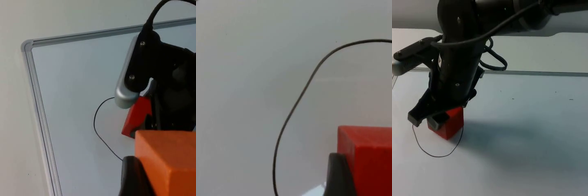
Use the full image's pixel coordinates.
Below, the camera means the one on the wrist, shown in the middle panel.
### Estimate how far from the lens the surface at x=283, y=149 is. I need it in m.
0.154

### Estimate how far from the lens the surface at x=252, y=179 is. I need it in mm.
156

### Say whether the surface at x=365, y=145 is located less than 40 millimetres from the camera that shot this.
no

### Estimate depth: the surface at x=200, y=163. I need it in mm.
159

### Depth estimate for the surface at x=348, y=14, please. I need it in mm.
150

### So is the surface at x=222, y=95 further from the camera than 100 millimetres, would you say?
yes

